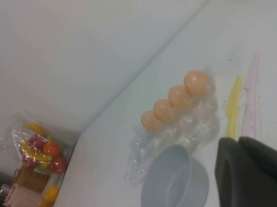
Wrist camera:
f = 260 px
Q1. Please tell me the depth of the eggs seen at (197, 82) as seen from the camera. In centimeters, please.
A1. 46.1 centimeters.

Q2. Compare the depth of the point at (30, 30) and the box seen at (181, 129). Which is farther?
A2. The point at (30, 30).

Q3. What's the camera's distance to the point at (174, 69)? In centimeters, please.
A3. 70.4 centimeters.

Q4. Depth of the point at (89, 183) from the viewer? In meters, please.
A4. 0.835 meters.

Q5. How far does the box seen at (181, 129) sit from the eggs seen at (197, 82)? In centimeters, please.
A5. 9.5 centimeters.

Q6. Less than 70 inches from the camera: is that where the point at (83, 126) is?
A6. Yes.

